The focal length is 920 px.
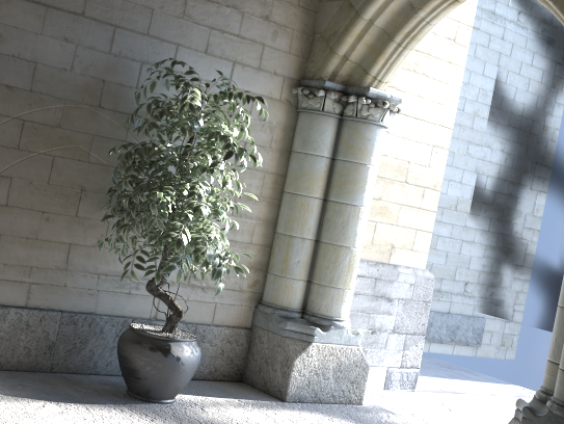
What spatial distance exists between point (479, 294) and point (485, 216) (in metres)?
0.54

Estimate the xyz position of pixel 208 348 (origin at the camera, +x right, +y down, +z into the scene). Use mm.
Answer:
(-403, 743, 5003)

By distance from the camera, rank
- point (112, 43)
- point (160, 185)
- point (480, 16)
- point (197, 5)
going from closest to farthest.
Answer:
point (160, 185)
point (112, 43)
point (197, 5)
point (480, 16)

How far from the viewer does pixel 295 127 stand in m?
5.22

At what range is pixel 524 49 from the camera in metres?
6.41

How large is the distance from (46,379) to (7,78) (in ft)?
4.63

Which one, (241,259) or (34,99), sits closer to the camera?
(34,99)

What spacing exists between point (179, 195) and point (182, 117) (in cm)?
39

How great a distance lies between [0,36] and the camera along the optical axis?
4.07 m

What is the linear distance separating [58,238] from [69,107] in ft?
2.07

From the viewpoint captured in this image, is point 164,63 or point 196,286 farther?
point 196,286

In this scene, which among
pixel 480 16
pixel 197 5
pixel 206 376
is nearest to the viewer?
pixel 197 5

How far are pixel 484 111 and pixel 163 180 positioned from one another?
18.9 ft

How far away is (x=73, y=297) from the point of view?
447 centimetres

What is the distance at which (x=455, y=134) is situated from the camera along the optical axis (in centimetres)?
900

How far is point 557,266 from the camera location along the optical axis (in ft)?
19.6

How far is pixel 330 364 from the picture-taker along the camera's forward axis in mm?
5063

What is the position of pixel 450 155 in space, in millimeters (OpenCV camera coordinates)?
(1613, -547, 8988)

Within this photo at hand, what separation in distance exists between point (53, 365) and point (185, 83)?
1.52 m

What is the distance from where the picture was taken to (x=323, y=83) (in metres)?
5.03

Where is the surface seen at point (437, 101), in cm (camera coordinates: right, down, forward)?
(99, -71, 593)

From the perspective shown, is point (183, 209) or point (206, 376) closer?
point (183, 209)

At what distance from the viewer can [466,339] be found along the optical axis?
31.0 ft
